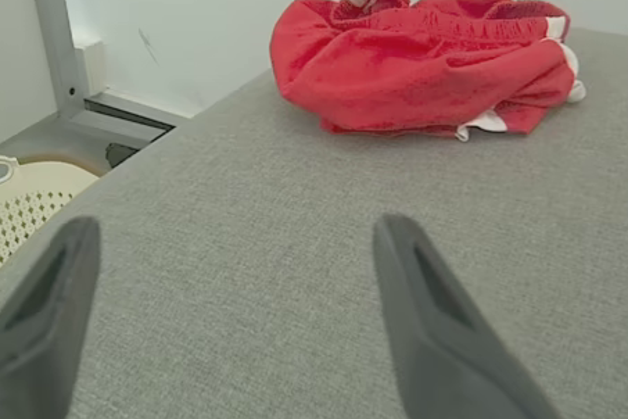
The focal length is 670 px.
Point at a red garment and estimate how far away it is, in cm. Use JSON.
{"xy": [483, 63], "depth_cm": 34.3}
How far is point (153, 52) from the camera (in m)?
1.004
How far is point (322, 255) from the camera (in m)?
0.309
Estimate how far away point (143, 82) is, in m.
1.041
